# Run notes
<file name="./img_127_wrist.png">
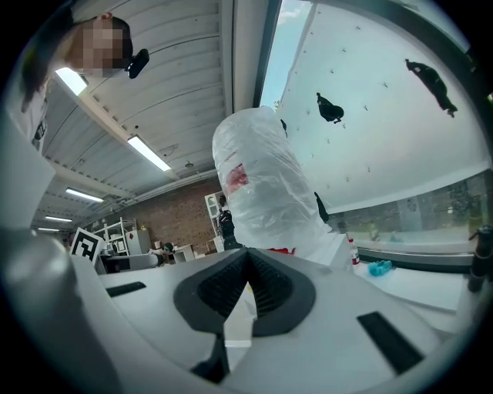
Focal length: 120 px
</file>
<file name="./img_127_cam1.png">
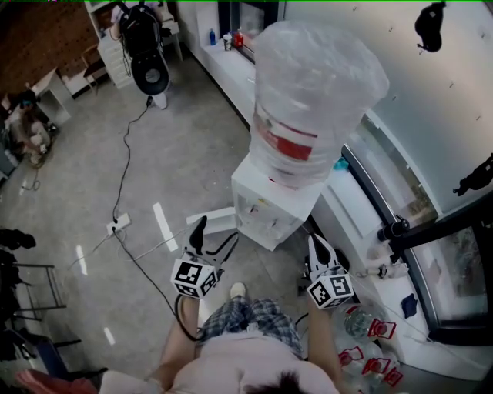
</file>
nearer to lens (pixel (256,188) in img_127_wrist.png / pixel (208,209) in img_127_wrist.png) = pixel (256,188) in img_127_wrist.png
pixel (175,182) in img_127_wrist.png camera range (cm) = 322
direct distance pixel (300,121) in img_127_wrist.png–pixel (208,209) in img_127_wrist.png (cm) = 305
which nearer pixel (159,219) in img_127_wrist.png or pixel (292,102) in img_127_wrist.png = pixel (292,102) in img_127_wrist.png
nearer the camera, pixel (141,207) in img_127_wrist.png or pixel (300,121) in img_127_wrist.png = pixel (300,121) in img_127_wrist.png
